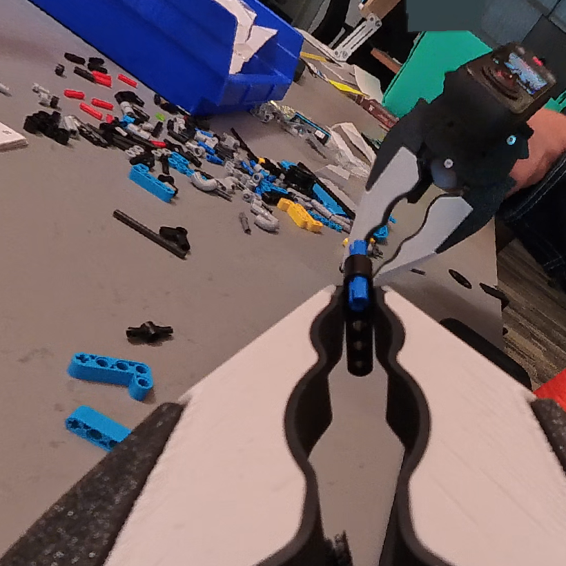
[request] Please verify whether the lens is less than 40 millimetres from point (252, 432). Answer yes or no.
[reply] No
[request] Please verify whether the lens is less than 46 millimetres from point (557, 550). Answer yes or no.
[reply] No
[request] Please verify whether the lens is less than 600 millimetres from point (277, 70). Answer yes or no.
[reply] No
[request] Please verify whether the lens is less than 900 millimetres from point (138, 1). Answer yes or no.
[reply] Yes
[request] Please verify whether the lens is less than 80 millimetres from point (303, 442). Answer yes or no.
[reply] No
